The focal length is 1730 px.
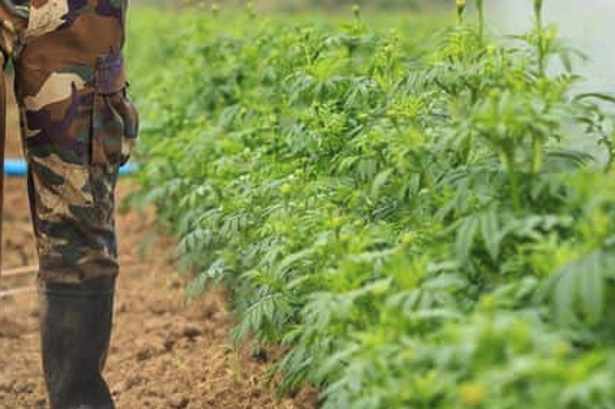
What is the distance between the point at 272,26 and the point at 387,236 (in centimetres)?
411

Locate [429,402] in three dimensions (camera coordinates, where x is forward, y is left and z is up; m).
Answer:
(2.82, -0.20, -0.32)

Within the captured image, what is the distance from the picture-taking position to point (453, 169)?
3.52 metres

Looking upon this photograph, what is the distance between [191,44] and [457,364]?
5893 millimetres

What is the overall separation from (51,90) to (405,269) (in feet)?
5.49

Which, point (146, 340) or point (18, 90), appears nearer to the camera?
point (18, 90)

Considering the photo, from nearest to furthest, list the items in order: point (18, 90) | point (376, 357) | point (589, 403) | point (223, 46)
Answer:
point (589, 403) < point (376, 357) < point (18, 90) < point (223, 46)

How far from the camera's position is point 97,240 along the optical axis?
4.69m

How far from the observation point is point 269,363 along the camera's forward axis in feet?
16.6

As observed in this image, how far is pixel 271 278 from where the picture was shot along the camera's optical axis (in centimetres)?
405

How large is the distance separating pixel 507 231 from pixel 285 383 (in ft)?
3.42

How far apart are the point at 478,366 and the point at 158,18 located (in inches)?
406

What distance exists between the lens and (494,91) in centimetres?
336

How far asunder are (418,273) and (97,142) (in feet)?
5.50

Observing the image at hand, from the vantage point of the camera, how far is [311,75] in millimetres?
4985

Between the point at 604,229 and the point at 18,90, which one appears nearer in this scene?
the point at 604,229

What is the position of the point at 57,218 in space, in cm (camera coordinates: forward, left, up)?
(463, 66, -4)

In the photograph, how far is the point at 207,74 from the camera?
7.50 metres

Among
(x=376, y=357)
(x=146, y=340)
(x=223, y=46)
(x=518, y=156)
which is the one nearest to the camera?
(x=376, y=357)

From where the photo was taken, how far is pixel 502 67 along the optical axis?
3518 mm

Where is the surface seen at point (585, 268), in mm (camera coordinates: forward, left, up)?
(2758, -445, -102)

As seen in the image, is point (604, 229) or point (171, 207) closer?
point (604, 229)

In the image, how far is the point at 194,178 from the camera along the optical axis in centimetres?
609
